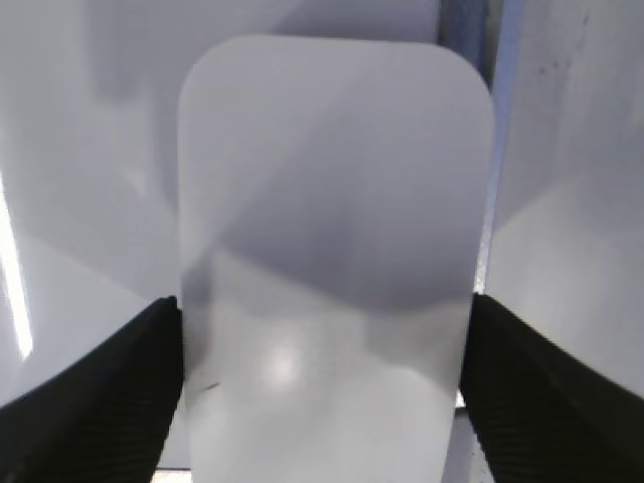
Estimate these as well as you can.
Relative to the gripper's fingertips, the white eraser at (332,252) is positioned 2 mm to the right, 27 mm up and 12 mm back.
